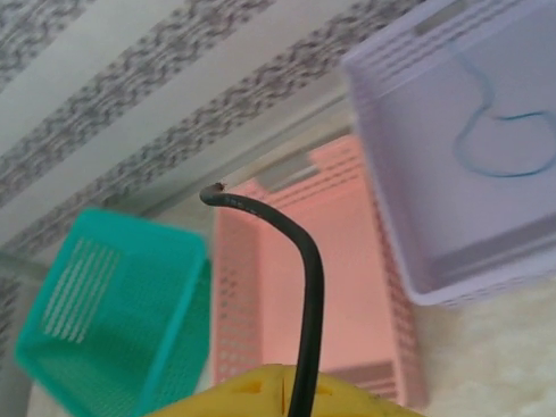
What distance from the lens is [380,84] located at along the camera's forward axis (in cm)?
58.7

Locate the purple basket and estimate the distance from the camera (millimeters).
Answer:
(409, 185), 517 millimeters

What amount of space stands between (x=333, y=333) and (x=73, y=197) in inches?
21.96

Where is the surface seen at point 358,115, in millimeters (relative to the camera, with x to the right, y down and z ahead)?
(92, -106, 513)

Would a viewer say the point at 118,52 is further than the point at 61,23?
Yes

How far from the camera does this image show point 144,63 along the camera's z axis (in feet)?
1.972

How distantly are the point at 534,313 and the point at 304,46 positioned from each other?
16.66 inches

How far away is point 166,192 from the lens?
2.712ft

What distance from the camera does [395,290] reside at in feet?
1.374

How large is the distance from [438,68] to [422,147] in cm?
11.3

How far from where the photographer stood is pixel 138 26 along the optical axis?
0.557 m

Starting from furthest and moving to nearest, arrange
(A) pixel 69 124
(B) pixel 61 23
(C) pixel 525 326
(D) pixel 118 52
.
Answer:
(A) pixel 69 124, (D) pixel 118 52, (B) pixel 61 23, (C) pixel 525 326

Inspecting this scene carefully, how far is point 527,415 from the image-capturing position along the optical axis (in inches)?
14.31

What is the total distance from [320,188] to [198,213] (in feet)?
0.864

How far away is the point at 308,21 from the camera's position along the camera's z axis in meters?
0.573

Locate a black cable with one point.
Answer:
(312, 282)

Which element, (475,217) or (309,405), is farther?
(475,217)

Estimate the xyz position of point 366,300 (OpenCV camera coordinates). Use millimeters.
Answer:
(98, 102, 491)

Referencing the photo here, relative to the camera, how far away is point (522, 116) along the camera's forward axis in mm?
473
